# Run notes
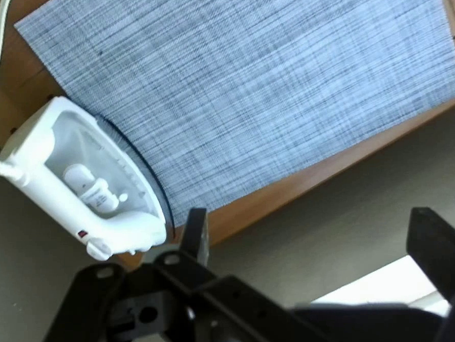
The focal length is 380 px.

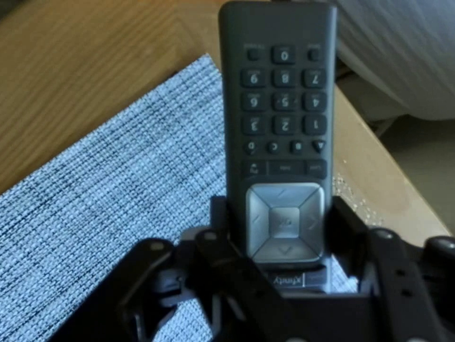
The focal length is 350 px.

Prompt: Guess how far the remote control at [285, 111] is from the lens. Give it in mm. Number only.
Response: 147

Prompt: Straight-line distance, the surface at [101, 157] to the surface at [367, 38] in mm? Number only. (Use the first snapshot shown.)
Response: 360

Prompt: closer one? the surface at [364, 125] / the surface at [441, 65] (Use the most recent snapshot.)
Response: surface at [364, 125]

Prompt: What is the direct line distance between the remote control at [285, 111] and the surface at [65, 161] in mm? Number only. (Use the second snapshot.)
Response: 130

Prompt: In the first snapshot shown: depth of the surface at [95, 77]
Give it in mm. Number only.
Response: 481

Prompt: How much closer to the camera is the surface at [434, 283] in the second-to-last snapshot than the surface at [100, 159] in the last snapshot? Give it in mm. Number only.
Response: 68

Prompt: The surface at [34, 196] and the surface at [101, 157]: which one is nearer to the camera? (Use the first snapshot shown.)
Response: surface at [34, 196]

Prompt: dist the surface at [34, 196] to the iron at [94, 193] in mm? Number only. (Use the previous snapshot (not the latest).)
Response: 75

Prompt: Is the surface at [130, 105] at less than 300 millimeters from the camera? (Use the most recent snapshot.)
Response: yes

